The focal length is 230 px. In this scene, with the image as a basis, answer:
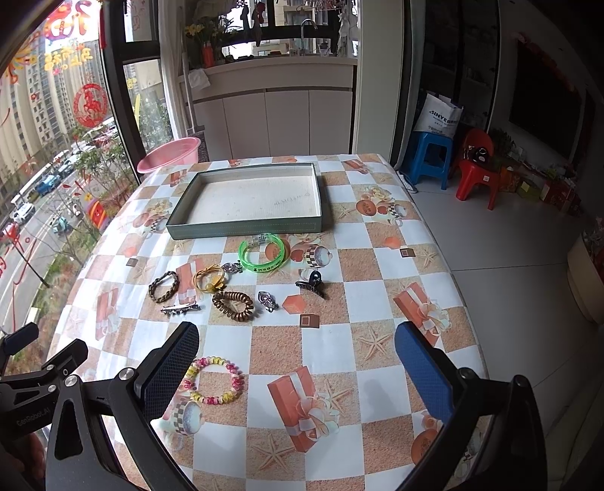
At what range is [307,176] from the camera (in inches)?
21.06

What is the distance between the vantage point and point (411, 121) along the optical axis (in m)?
1.20

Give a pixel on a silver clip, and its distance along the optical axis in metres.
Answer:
[180,308], 0.304 metres

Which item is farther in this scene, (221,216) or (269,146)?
(269,146)

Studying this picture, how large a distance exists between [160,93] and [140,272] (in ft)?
5.09

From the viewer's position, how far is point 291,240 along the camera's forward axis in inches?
15.47

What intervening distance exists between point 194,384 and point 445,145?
1869 mm

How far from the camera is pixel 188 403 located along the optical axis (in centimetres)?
21.7

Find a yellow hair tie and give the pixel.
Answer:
(208, 278)

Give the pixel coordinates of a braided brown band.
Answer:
[162,286]

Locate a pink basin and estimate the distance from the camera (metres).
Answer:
[170,153], 1.173 metres

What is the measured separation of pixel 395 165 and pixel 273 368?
1636 millimetres

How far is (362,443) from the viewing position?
185 mm

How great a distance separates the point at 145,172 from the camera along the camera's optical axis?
933mm

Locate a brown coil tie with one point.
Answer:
(233, 305)

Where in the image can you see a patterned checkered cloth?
[339, 340]

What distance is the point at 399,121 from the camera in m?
1.21

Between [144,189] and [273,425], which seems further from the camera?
[144,189]

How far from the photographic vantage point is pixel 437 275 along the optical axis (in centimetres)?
32.3

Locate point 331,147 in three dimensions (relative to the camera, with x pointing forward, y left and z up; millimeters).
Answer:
(1519, -254, 795)

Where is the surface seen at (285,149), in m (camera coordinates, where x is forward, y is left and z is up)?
(1.544, 0.077, 0.783)

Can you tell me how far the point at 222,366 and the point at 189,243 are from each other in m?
0.24

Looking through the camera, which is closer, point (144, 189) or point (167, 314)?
point (167, 314)
